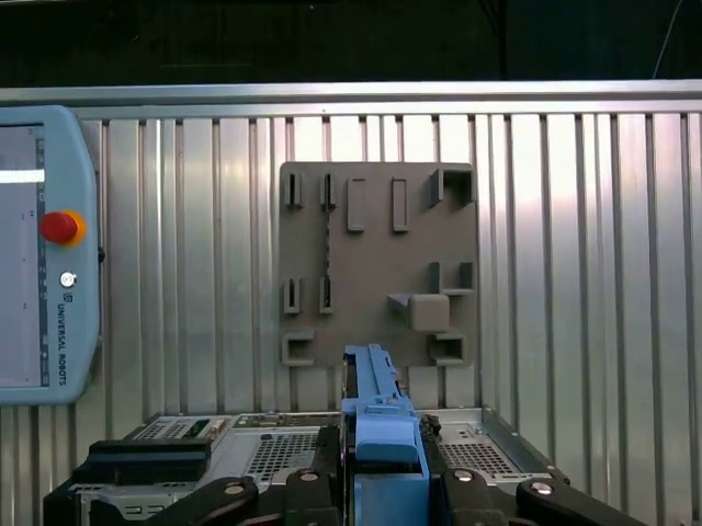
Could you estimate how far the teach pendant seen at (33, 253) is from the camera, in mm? 423 mm
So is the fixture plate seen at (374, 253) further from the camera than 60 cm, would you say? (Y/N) N
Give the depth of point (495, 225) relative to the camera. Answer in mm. 472 mm
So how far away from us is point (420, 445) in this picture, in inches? 5.1 in
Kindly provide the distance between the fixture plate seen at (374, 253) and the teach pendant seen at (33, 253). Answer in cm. 33.9 cm
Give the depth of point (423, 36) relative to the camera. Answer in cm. 129.0 cm
